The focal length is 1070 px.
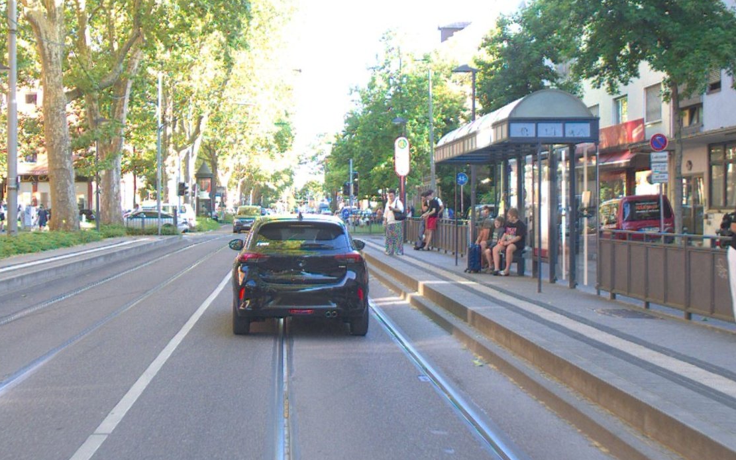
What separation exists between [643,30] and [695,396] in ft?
69.9

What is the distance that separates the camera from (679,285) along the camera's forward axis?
43.4 feet

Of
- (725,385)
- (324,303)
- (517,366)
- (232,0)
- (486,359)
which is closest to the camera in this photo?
(725,385)

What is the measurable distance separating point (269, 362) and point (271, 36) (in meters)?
64.3

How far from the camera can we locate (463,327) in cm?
1291

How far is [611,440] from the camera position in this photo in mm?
7100

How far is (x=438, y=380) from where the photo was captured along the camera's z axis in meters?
9.89

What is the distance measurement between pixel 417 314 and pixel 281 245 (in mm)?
3561

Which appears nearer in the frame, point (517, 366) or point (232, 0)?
point (517, 366)

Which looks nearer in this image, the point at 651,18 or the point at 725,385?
the point at 725,385

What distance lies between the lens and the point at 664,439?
21.7ft

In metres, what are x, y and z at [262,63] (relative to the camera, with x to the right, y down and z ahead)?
(-7.21, -10.78, 72.06)

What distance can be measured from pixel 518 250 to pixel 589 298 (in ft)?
18.3

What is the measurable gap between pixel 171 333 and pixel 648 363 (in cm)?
656

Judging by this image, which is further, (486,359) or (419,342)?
(419,342)

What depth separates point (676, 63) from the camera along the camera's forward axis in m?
26.3

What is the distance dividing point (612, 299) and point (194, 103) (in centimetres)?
6245

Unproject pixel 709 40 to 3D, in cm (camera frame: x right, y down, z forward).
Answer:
(809, -430, 2572)

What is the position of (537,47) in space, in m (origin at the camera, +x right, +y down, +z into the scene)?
(6.62, -6.82, 42.18)

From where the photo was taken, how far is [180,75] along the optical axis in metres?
70.1

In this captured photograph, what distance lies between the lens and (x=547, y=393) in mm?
8783

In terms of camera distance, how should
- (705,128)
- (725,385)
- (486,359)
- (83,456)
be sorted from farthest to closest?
1. (705,128)
2. (486,359)
3. (725,385)
4. (83,456)

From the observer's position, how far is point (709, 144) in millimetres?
35933
